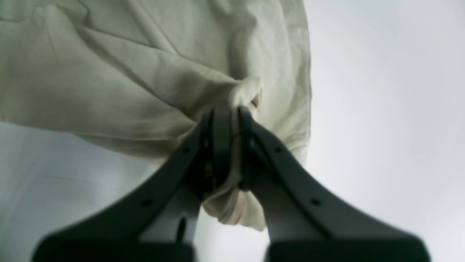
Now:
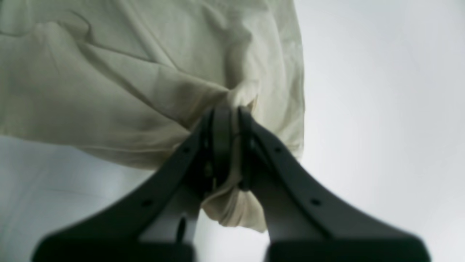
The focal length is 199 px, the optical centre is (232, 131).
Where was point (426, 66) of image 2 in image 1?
[436, 56]
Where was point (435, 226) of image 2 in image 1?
[440, 220]
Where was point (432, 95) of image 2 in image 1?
[441, 86]
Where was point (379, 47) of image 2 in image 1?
[388, 36]
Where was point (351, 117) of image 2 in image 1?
[357, 108]
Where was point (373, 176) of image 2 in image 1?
[379, 168]
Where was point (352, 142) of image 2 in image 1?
[359, 133]
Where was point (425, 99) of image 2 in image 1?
[435, 90]
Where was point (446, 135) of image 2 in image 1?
[454, 128]
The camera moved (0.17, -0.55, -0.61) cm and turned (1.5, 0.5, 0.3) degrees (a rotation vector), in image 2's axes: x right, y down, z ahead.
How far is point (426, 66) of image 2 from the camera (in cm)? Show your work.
In image 1: (436, 56)
Lens distortion: small
Corrected for the turn = (436, 56) rotated by (-1.5, -0.5, -0.3) degrees = (430, 61)
Parallax in y = 61 - 66 = -5 px, too small to triangulate
Estimated depth ≈ 30.2 cm
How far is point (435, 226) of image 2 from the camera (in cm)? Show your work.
In image 1: (440, 220)
Lens distortion: too large to triangulate
Estimated depth ≈ 28.0 cm
